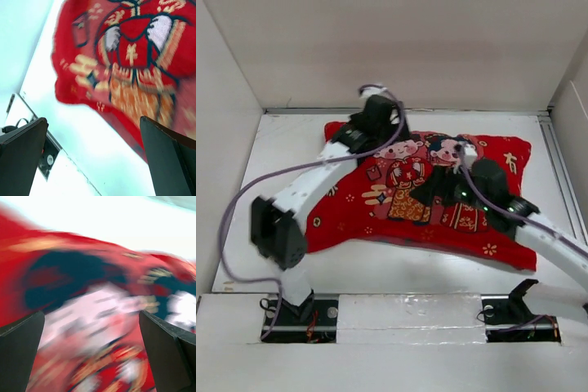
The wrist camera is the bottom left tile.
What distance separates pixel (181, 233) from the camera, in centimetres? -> Looks like 50.1 cm.
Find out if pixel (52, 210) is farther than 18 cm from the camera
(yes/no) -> yes
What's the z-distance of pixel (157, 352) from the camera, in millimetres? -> It's roughly 105 mm from the lens.
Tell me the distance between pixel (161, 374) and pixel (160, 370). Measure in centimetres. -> Just about 0.3 cm.
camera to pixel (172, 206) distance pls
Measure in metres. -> Somewhere near 0.496 m.
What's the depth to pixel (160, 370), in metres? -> I'd say 0.101 m.
